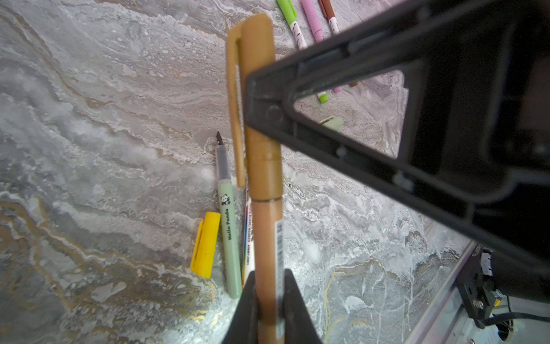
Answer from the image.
What's the distance to point (276, 278) from the camera position?
A: 72 mm
B: 33 mm
C: 156 mm
D: 337 mm
A
Along the viewing direction, how far away is point (424, 253)?
A: 170 mm
B: 440 mm
C: 274 mm
C
From this vantage point, how far off is point (261, 213)?
A: 37 mm
B: 69 mm
B
